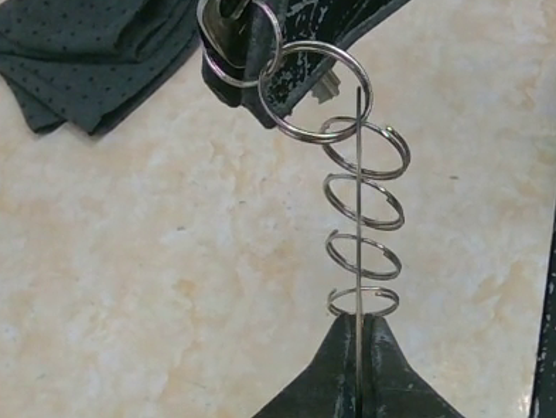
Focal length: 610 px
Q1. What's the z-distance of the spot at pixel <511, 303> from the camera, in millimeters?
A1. ~434 millimeters

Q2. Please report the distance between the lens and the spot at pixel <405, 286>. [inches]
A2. ~18.1 inches

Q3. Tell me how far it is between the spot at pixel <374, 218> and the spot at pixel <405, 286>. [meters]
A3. ~0.066 meters

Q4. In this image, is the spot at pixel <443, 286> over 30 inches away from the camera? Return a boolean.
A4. false

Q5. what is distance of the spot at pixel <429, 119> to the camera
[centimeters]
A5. ~54.5 centimeters

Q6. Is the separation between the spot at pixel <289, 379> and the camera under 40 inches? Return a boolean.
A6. true

